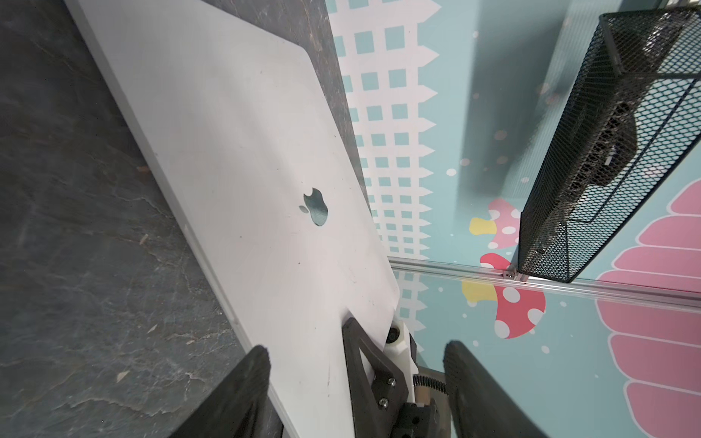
Operator: For this image, determine the depth of point column 415, row 245. (in inches)
Robot: About 32.9 inches.
Operator: Compared to point column 264, row 288, how much farther from the lens is point column 605, row 259 (inches)?
Robot: About 20.2 inches.
Operator: How far do you reckon point column 646, row 137 is from point column 605, row 259 (inches)?
Robot: About 21.8 inches.
Operator: Tell me the distance from the viewpoint to point column 614, row 242. (in inches)
Robot: About 24.1 inches.
Operator: Which is nearer to us in this shot, point column 95, row 345 or point column 646, row 137?
Robot: Point column 95, row 345.
Operator: How far away does point column 445, row 273 sit from the point where this was shot (inches)?
Robot: About 34.0 inches.
